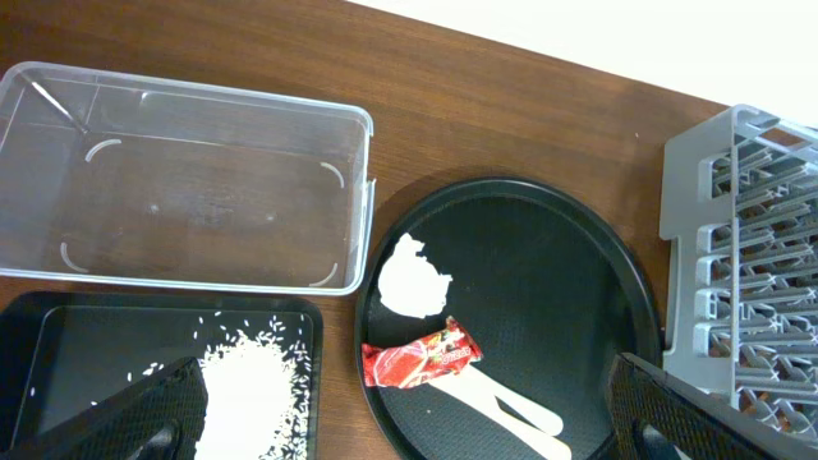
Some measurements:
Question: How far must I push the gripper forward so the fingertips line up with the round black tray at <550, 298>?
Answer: about 34.5 centimetres

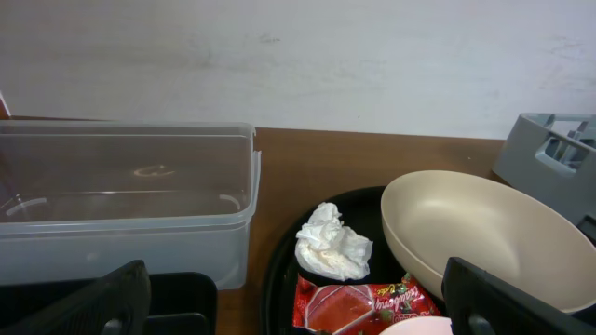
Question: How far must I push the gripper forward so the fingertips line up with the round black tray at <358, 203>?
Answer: about 27.7 centimetres

